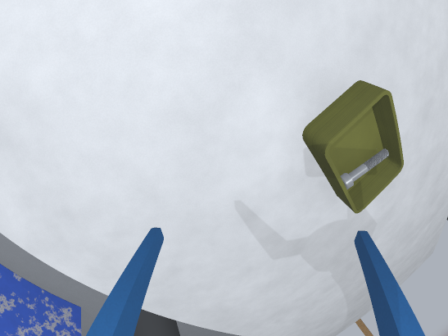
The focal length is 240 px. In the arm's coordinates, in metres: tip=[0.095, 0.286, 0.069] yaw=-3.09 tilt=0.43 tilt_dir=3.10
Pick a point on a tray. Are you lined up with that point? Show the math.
Tray: at (357, 141)
Going straight down, the gripper lands at: (210, 151)
Offset right in the picture ≈ 0.141 m
Offset up in the picture ≈ -0.018 m (measured parallel to the ground, though from here the point appears above the landing spot)
Picture right, in the arm's axes = (cos(yaw), sin(yaw)) = (cos(-3.09), sin(-3.09)) = (-0.999, -0.052)
Picture up, in the arm's axes = (-sin(yaw), cos(yaw)) = (0.052, -0.999)
Move = offset right × picture right + offset up × picture up = 0.141 × (-0.999, -0.052) + (-0.018) × (0.052, -0.999) = (-0.142, 0.011) m
New position = tip + move = (0.095, 0.286) + (-0.142, 0.011) = (-0.047, 0.297) m
Distance to move = √((-0.142)² + 0.011²) = 0.142 m
Lined up (within 0.02 m)? 0.142 ≥ 0.02, so no
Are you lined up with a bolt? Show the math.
Bolt: at (363, 168)
Going straight down, the gripper lands at: (210, 151)
Offset right in the picture ≈ 0.148 m
Offset up in the picture ≈ -0.044 m
Picture right, in the arm's axes = (cos(yaw), sin(yaw)) = (cos(-3.09), sin(-3.09)) = (-0.999, -0.052)
Picture up, in the arm's axes = (-sin(yaw), cos(yaw)) = (0.052, -0.999)
Move = offset right × picture right + offset up × picture up = 0.148 × (-0.999, -0.052) + (-0.044) × (0.052, -0.999) = (-0.150, 0.036) m
New position = tip + move = (0.095, 0.286) + (-0.150, 0.036) = (-0.055, 0.322) m
Distance to move = √((-0.150)² + 0.036²) = 0.154 m
Lined up (within 0.02 m)? 0.154 ≥ 0.02, so no
